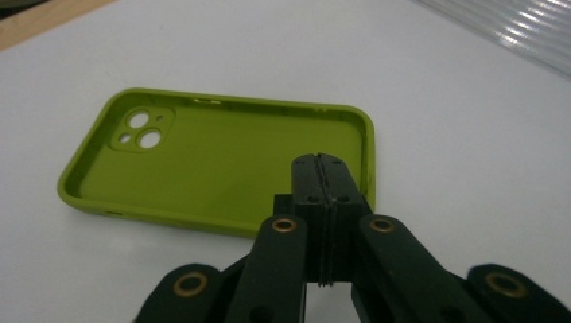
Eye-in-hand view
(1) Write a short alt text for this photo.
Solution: A black gripper is over a green phone case lying on a white surface.
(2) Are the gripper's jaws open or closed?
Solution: Closed
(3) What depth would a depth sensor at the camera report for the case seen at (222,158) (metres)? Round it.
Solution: 0.16
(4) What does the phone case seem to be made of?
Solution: Silicone or soft plastic
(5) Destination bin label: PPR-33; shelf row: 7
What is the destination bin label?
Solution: PPR-33
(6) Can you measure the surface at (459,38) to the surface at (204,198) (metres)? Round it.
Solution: 0.20
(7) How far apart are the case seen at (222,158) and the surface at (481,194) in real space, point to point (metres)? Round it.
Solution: 0.13
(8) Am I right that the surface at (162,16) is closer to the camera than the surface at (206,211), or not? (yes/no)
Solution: no
